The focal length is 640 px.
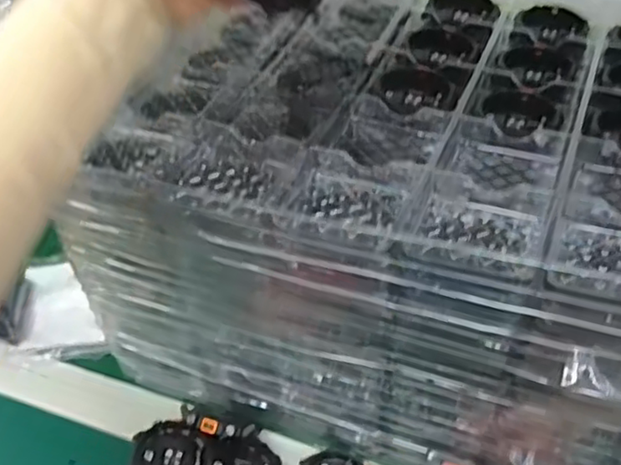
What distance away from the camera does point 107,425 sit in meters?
0.530

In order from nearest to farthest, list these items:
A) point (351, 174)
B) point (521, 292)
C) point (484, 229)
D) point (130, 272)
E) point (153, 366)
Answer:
point (521, 292), point (484, 229), point (351, 174), point (130, 272), point (153, 366)

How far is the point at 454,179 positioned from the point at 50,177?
203 mm

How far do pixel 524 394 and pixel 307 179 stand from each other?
0.564ft

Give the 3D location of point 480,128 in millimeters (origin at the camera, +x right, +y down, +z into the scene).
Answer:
(105, -63, 392)

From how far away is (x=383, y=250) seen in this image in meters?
0.317

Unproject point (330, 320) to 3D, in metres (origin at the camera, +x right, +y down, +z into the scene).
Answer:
(0.012, 0.052, 0.365)

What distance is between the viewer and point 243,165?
14.98 inches

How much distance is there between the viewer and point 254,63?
459 millimetres

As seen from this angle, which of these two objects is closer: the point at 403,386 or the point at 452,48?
the point at 403,386

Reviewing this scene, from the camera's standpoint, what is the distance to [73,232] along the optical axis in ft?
1.366

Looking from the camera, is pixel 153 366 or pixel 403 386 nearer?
pixel 403 386

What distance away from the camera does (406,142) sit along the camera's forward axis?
0.390 metres

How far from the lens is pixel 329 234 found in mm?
329

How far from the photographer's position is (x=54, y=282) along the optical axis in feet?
1.887

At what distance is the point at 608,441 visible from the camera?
1.094 ft

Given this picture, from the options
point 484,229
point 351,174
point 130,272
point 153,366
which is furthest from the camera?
point 153,366

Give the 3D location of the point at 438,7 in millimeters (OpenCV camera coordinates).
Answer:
(99, -169, 499)

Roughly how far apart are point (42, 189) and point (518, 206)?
9.11 inches

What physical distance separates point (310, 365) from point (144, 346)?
140 mm

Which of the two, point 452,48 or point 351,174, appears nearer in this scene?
point 351,174

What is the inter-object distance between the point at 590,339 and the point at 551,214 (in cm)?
7.1

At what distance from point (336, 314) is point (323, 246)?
5.1 cm
